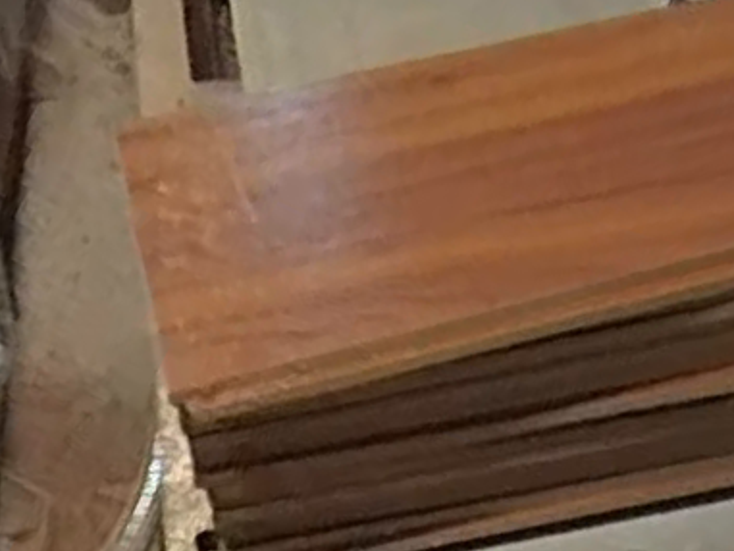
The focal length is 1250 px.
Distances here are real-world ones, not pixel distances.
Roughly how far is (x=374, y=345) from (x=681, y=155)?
0.225 meters

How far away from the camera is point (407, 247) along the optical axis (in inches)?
25.00

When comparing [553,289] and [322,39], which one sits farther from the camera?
[322,39]

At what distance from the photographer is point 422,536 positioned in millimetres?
687

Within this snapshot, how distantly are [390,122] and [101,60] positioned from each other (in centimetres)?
199.9

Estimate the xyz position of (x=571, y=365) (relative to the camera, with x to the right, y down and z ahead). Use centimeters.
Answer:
(10.4, 4.6, 63.2)

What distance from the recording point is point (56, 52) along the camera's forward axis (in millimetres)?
2529

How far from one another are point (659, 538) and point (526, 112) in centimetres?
25.7

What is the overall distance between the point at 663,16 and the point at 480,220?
0.243 m

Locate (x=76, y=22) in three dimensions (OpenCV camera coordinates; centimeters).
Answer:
(-61.6, -53.9, 272.8)

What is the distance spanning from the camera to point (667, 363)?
646 mm

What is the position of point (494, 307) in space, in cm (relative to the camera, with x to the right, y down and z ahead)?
(6.0, 1.5, 58.6)

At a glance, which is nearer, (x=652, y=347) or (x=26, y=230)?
(x=652, y=347)

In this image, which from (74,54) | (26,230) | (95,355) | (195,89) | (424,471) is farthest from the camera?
(74,54)

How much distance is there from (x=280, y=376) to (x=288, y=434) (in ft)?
0.211

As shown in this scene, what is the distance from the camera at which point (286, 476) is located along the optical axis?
647mm

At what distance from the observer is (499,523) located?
2.268 feet

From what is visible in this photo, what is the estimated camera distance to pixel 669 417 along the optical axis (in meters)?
0.669

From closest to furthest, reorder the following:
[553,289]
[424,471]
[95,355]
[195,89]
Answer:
[553,289] < [424,471] < [195,89] < [95,355]

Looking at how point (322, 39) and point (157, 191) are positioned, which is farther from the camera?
point (322, 39)

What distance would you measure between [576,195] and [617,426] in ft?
0.417

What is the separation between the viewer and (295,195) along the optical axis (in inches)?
26.62

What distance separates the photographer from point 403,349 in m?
0.580
